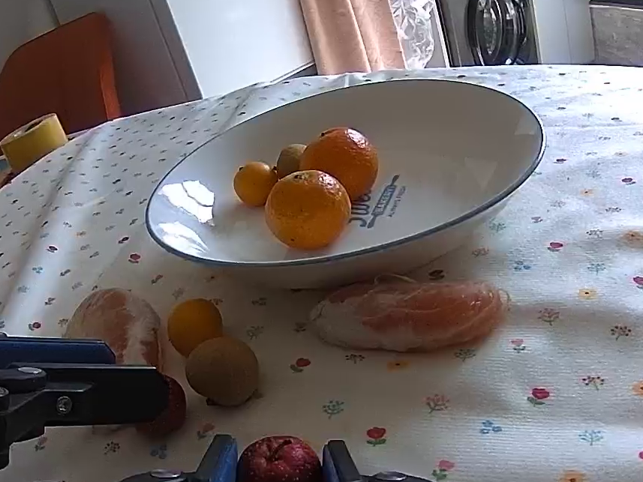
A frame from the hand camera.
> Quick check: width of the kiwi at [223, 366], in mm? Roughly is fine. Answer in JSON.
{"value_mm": 28}
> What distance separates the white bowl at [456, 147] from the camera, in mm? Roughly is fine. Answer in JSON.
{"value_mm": 294}
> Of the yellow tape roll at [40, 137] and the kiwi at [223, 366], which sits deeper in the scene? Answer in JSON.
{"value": "yellow tape roll"}
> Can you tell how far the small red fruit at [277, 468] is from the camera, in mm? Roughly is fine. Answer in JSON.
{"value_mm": 128}
